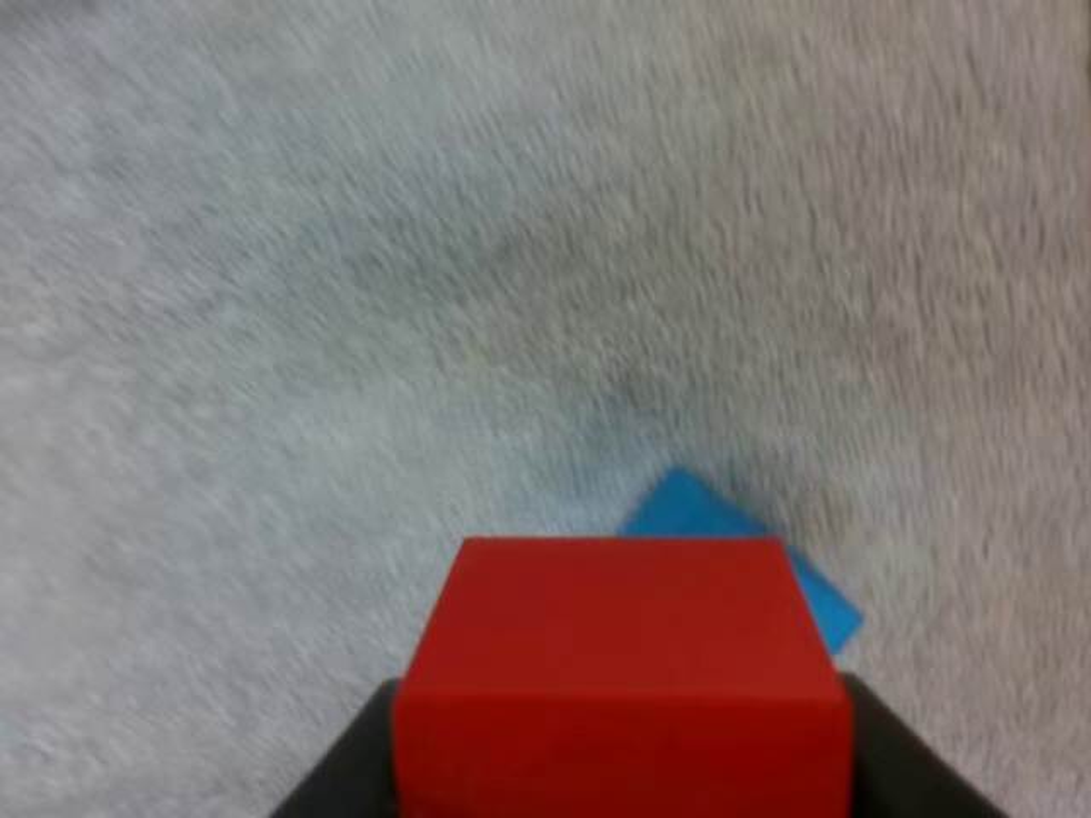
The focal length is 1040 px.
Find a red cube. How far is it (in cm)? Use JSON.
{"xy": [592, 677], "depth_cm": 8.9}
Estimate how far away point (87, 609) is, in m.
0.237
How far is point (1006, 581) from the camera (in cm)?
23.7
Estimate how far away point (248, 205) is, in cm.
21.1
